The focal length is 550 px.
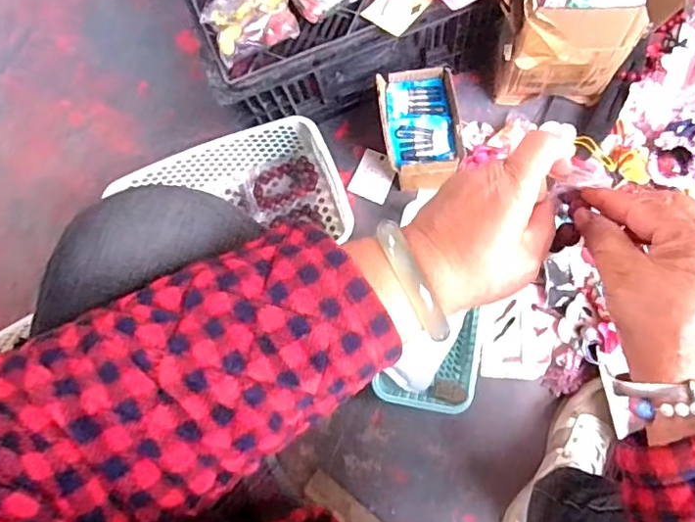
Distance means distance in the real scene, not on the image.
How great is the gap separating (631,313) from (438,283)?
3.84 inches

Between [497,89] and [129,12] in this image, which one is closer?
[497,89]

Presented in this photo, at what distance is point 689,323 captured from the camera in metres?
0.238

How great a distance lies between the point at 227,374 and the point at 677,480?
204 millimetres

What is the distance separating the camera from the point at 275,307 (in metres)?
0.281

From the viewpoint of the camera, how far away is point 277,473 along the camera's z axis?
407 mm

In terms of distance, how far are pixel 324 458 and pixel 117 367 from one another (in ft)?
1.786

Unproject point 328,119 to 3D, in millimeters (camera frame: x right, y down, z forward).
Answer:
(-26, -213, 817)

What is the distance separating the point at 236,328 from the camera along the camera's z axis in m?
0.278

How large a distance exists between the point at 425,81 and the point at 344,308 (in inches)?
20.98

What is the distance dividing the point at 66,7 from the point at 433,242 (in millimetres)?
889

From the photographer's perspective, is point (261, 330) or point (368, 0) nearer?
point (261, 330)

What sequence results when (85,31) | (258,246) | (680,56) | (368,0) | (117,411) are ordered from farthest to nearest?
(85,31) > (680,56) > (368,0) > (258,246) > (117,411)

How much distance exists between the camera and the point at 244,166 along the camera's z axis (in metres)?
0.810

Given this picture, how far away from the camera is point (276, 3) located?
0.638 meters

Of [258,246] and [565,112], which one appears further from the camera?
[565,112]

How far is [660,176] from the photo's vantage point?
746mm

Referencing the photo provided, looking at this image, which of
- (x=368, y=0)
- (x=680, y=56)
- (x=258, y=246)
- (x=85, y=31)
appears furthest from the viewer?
(x=85, y=31)

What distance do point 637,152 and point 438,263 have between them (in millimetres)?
601

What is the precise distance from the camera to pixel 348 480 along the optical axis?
0.762 m

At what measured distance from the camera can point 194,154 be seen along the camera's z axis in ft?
2.521

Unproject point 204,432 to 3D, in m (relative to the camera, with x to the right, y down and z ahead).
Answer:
(-0.063, 0.077, 0.275)

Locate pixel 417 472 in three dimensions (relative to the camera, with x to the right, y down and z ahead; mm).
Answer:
(96, 272, 751)
